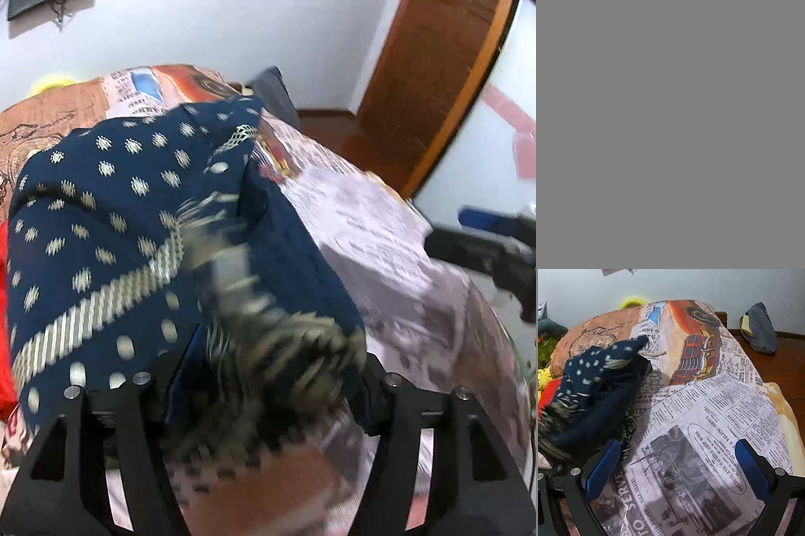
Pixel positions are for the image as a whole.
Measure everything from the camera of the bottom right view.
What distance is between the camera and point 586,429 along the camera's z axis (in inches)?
5.81

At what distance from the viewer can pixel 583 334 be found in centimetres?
50.7

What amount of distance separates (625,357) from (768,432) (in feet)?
0.818

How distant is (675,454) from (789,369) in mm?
1298

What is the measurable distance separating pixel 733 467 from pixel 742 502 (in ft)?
0.170

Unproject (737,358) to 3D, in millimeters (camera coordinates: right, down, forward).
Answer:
(176, -119, 351)

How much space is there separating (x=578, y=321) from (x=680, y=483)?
1749mm

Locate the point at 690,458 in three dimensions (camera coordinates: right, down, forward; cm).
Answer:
(2.7, 8.1, 19.8)

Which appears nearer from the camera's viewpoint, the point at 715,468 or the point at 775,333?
the point at 715,468

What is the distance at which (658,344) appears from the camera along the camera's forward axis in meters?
0.415

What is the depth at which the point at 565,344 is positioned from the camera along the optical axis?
18.88 inches

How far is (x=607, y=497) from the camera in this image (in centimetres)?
16.8

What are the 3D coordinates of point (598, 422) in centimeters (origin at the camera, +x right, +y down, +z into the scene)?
(-8.9, 2.5, 16.2)

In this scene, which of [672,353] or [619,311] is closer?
[672,353]

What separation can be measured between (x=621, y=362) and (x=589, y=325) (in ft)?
1.795

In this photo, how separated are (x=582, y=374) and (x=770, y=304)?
1631 mm

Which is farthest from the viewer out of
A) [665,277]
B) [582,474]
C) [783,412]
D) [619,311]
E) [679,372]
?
[665,277]

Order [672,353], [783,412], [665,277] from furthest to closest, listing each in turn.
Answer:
[665,277]
[672,353]
[783,412]

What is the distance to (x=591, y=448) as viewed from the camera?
15.3 centimetres

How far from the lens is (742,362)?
33.4 centimetres

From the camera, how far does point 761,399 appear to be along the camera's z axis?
0.236m

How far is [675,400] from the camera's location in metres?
0.266

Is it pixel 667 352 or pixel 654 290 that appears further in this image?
pixel 654 290
